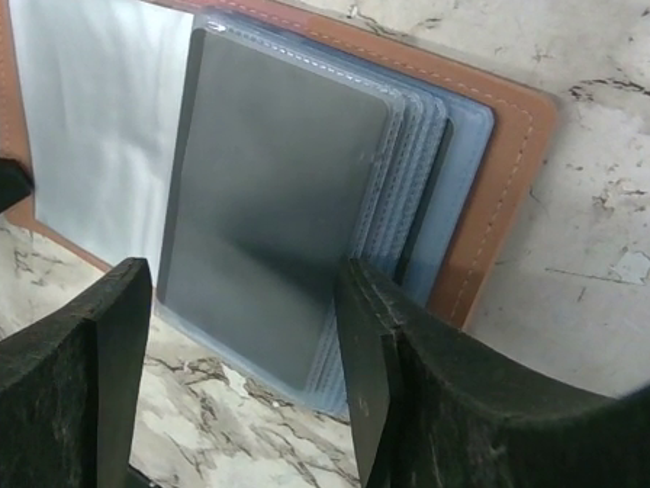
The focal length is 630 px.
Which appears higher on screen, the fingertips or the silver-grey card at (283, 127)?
In the frame, the silver-grey card at (283, 127) appears higher than the fingertips.
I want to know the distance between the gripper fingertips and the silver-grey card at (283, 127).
Close to 3.5 centimetres.
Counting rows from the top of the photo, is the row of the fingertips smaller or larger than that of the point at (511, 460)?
The row number is smaller for the fingertips.
